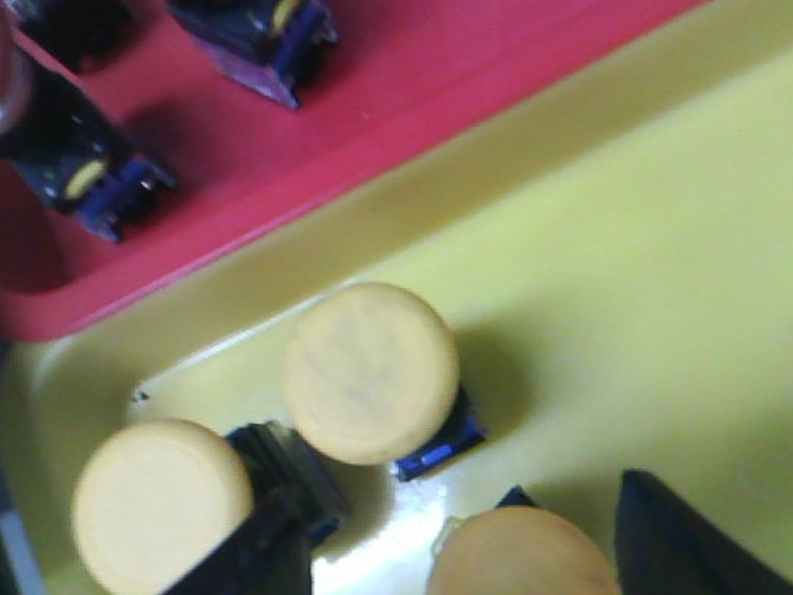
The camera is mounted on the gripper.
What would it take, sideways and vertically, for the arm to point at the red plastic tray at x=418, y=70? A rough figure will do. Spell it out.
two centimetres to the left, seven centimetres up
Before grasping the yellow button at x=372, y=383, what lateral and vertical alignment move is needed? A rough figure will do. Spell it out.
two centimetres to the left, one centimetre up
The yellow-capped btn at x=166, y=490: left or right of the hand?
left
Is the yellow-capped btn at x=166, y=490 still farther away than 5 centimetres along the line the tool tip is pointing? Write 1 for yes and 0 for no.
0
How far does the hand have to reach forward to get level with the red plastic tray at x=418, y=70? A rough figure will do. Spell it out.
sixteen centimetres
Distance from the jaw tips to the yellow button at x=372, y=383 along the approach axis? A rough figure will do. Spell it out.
four centimetres
